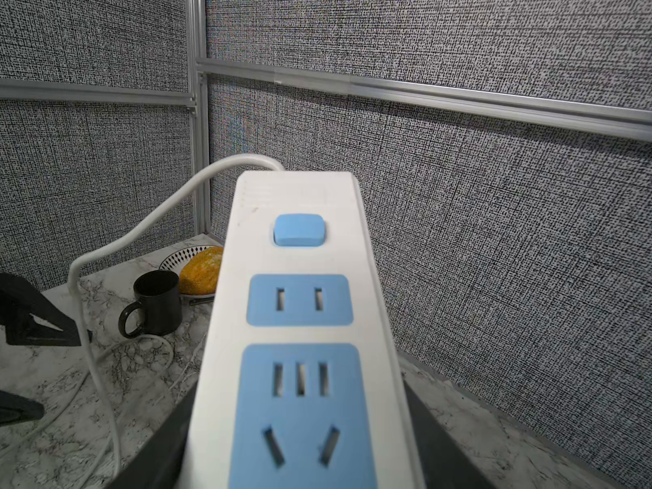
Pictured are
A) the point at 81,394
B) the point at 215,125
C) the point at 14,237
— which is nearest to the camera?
the point at 81,394

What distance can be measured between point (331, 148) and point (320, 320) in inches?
21.75

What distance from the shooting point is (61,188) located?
0.58m

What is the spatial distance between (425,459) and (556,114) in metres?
0.46

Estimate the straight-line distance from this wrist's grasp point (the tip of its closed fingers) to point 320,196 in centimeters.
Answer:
7.5

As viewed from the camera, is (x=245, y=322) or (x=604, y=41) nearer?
(x=245, y=322)

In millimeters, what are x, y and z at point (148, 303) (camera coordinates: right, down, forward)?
(-349, 108, 508)

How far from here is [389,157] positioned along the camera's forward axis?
536 millimetres

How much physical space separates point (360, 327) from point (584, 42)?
1.626 feet

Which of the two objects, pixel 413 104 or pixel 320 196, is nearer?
pixel 320 196

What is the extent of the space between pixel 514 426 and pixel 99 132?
104.0cm

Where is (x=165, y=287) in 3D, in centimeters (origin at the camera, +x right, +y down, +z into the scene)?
(-35.1, 8.6, 56.6)

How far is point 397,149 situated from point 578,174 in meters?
0.25

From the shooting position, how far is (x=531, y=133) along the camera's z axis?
1.361ft

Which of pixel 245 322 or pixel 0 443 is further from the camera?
pixel 0 443

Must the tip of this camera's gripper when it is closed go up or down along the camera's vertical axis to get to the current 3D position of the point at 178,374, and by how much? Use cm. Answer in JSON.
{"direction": "down", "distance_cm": 17.5}

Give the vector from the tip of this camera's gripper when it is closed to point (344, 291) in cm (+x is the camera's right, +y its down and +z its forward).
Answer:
(1.5, -3.2, 0.6)

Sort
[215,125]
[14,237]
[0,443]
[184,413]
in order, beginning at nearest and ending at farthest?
[184,413], [0,443], [14,237], [215,125]

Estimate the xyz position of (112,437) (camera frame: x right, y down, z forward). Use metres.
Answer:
(-0.318, 0.267, 0.383)

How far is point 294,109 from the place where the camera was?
62.8 centimetres

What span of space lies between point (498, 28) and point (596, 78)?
0.14 metres

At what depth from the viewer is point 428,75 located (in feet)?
1.55

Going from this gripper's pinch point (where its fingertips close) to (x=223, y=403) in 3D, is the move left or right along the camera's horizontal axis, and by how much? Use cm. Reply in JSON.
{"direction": "left", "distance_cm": 2.1}

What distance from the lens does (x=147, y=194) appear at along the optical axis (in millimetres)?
752

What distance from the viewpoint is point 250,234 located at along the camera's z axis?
110 millimetres

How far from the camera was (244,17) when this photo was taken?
0.64m

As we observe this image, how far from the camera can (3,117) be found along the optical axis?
1.546ft
